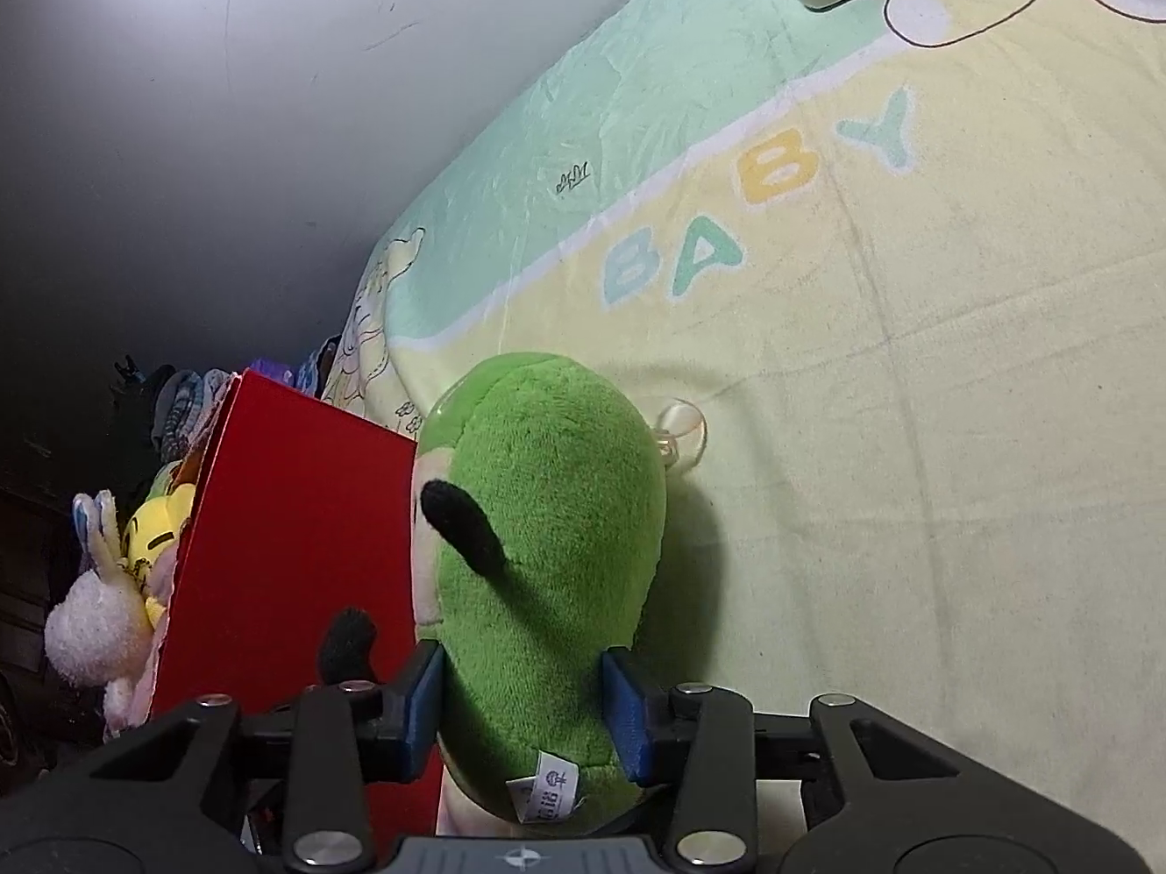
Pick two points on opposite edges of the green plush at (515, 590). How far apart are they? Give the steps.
Actual size ≈ 4.9 cm
Edge pixels: (413, 581), (643, 603)
Apparent size = sqrt((643 - 413)^2 + (603 - 581)^2) = 231 px
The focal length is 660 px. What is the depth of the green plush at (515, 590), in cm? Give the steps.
Depth = focal length * actual size / apparent size = 660 * 4.9 / 231 = 14.0 cm
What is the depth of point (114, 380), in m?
1.11
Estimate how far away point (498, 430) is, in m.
0.14
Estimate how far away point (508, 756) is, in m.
0.12
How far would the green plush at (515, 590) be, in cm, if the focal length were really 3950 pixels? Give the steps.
Depth = focal length * actual size / apparent size = 3950 * 4.9 / 231 = 83.8 cm
